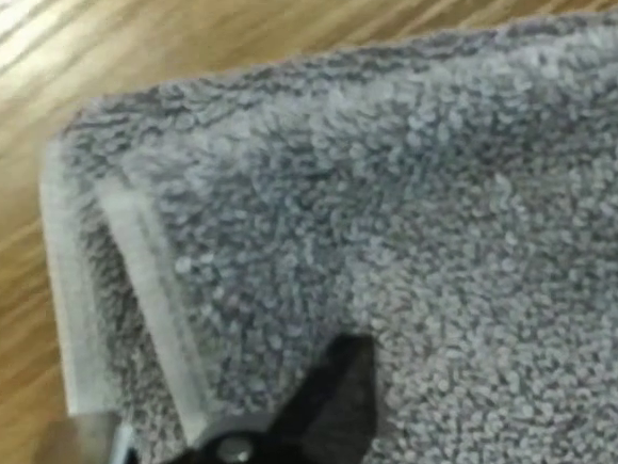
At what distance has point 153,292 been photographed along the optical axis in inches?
5.99

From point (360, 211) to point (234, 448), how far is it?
0.176 ft

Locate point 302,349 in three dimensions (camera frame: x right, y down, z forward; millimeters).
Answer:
(-1, 23, 155)

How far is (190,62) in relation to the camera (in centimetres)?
15.5

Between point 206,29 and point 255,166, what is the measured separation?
2.9 cm

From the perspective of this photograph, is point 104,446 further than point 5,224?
No

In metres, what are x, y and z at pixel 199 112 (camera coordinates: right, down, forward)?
(-0.019, -0.022, 0.150)

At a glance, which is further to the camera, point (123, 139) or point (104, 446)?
point (123, 139)

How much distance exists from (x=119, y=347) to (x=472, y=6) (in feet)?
0.314

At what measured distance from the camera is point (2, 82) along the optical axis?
153 mm

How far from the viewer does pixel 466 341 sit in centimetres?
15.4

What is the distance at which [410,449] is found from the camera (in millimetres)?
158

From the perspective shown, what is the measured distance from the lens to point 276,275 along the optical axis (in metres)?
0.152

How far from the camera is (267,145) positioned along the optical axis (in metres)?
0.147

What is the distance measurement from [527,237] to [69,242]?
0.086 metres

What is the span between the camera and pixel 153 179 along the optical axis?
0.148 metres

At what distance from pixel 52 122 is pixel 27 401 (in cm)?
5.5

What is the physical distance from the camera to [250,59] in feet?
0.503

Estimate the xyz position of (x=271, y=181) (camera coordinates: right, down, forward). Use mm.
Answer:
(-7, -9, 148)

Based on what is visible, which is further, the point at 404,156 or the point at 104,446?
the point at 404,156

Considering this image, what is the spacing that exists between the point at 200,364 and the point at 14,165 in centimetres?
5.0
